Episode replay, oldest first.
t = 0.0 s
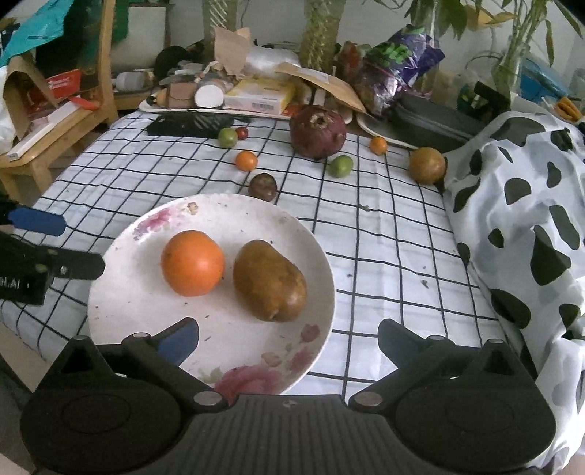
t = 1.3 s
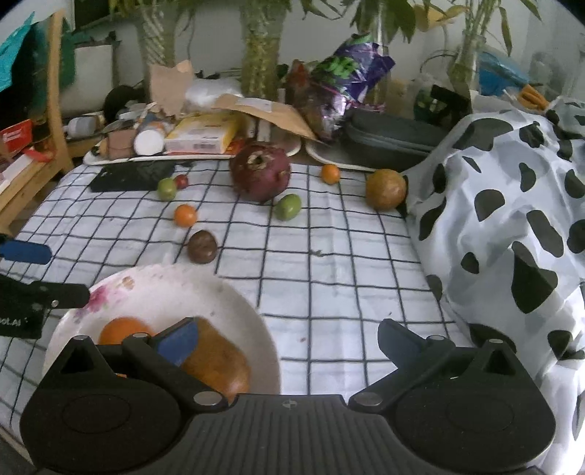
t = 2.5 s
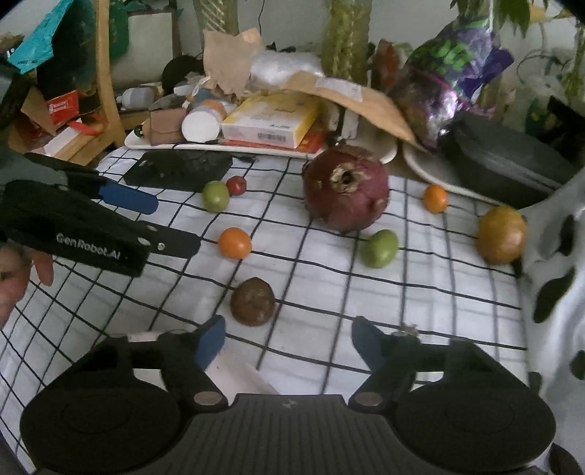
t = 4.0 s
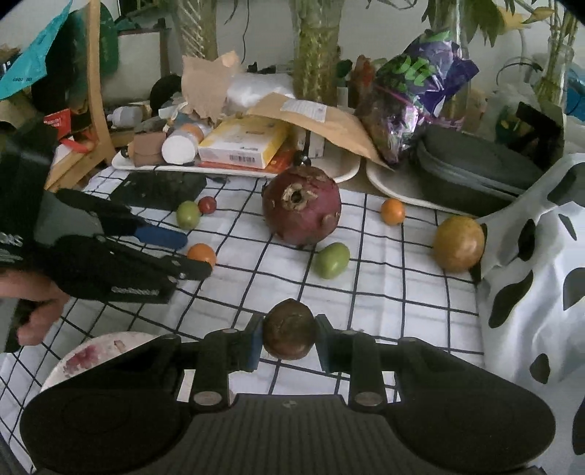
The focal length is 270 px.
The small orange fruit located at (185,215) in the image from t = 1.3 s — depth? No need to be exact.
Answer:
297 millimeters
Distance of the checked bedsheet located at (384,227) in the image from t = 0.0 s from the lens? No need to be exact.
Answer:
294 millimeters
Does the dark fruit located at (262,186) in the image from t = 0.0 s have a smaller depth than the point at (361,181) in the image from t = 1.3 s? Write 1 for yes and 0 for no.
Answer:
1
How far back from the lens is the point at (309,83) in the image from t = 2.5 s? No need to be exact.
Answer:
281 millimeters
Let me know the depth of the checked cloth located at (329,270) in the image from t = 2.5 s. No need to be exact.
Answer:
222 millimeters
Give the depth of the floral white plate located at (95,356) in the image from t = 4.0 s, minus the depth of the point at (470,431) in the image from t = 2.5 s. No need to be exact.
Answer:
133 millimeters
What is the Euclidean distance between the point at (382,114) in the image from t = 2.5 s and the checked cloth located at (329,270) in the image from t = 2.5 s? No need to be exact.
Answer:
203 millimeters
